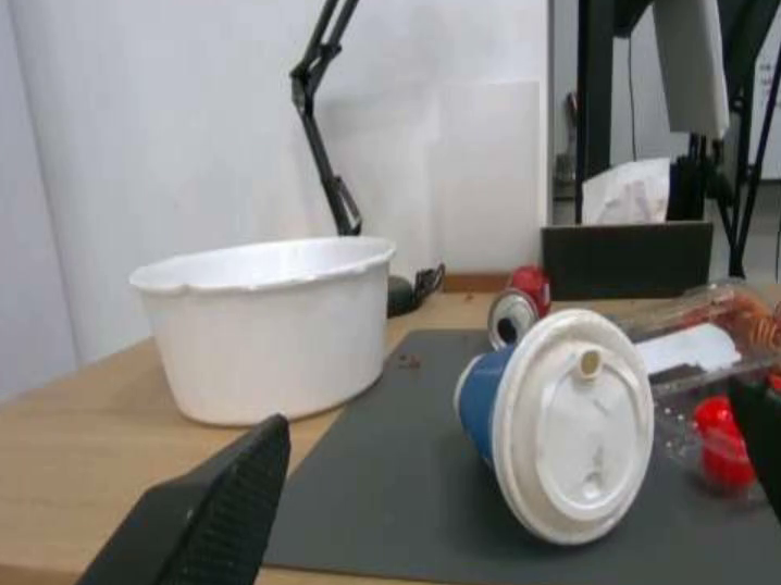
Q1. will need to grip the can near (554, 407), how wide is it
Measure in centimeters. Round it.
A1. 9 cm

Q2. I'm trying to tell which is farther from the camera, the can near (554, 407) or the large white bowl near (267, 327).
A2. the large white bowl

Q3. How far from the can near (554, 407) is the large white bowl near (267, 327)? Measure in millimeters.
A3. 236 mm

